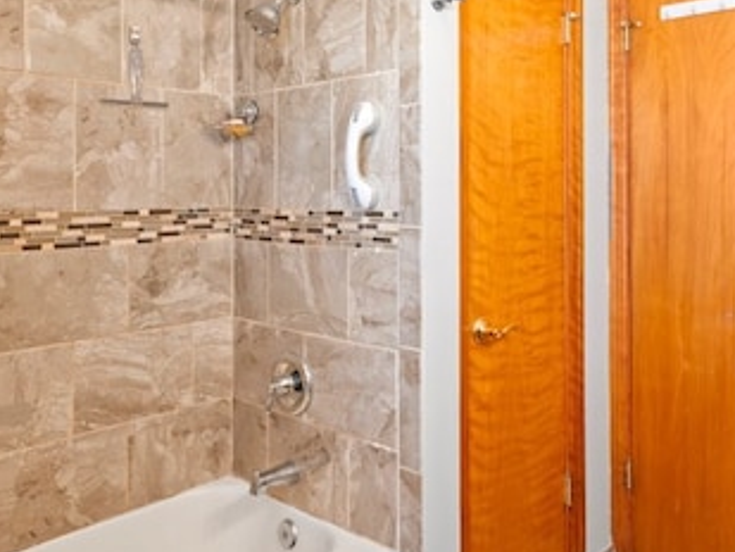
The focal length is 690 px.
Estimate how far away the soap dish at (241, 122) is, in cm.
217.4
